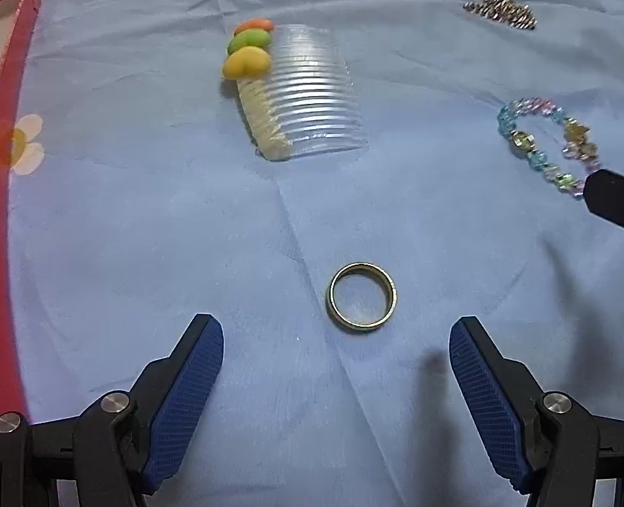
Camera distance of the red-rimmed tray at <4, 181> (mm)?
128

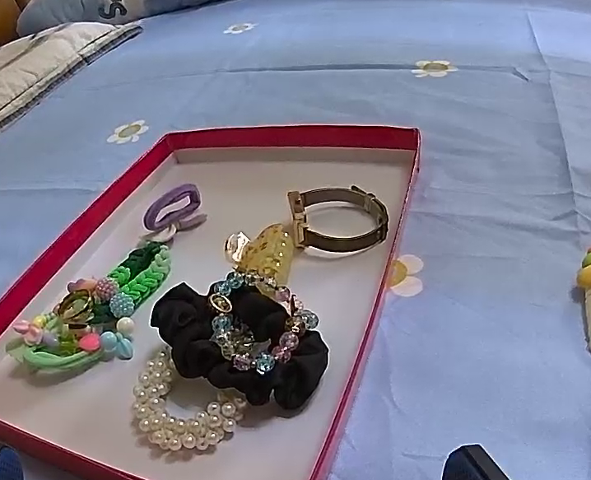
Camera distance of point <120, 251> (mm)?
336

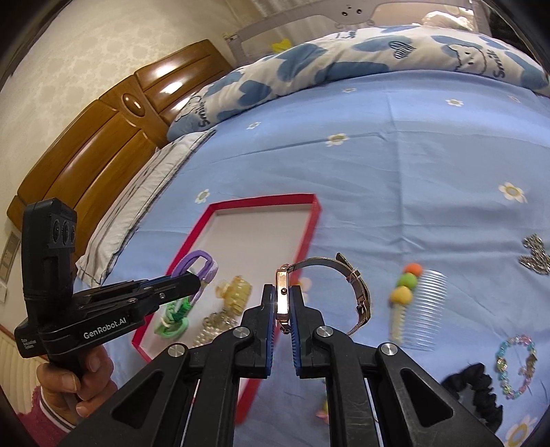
Camera distance of the rose-gold watch at <283, 292> (mm)?
119

